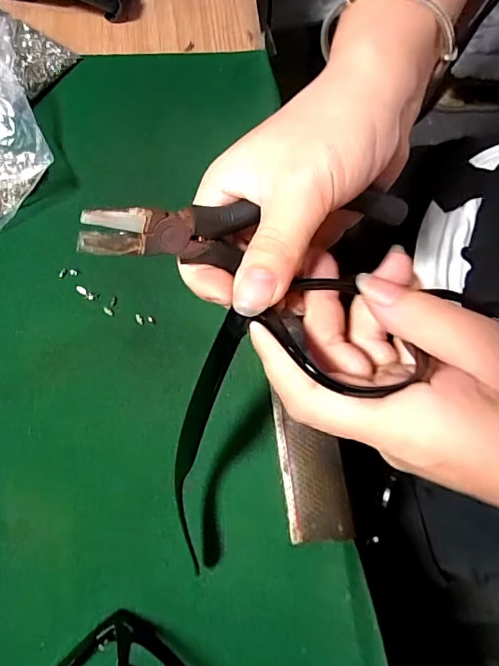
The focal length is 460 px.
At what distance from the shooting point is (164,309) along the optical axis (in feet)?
0.919

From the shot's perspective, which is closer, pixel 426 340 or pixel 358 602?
pixel 426 340

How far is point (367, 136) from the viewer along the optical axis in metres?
0.172

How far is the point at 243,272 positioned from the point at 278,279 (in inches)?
0.50

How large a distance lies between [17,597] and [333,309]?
0.700ft

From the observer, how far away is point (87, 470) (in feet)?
0.858

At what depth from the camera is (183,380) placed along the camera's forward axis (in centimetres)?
27.8

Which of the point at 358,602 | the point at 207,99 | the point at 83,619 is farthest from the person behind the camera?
the point at 207,99

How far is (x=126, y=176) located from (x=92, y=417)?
0.155m

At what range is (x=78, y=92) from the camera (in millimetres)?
287

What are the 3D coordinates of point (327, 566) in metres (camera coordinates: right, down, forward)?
(0.032, 0.111, 0.280)

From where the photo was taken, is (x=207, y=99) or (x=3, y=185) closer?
(x=3, y=185)

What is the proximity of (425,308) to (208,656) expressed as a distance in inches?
7.89

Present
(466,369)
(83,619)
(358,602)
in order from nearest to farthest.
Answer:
(466,369) < (83,619) < (358,602)

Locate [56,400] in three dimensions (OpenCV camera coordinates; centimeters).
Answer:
(-11.3, 3.7, 26.1)

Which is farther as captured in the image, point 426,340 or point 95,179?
point 95,179

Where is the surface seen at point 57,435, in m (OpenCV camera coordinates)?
(-0.110, 0.055, 0.259)

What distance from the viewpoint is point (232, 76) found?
0.317m

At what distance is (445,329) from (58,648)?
233mm

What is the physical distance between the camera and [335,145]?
0.548ft

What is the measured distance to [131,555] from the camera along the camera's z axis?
261 millimetres

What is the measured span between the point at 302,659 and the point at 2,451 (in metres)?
0.180

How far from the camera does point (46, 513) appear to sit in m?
0.254
